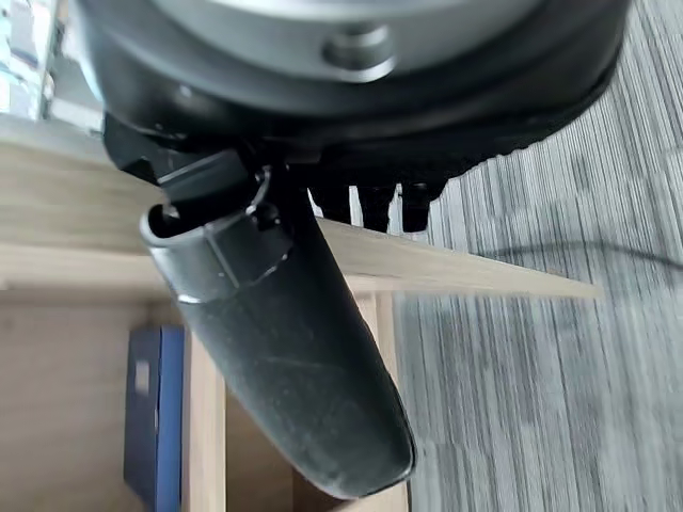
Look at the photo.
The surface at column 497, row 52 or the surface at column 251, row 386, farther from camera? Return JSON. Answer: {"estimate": "surface at column 251, row 386"}
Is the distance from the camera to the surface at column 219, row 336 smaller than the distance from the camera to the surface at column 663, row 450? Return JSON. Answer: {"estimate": true}
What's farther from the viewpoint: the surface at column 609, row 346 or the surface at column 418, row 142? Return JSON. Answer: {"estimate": "surface at column 609, row 346"}
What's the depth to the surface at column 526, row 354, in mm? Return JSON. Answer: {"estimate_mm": 600}
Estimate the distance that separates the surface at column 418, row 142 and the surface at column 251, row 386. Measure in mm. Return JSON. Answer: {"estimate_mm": 61}
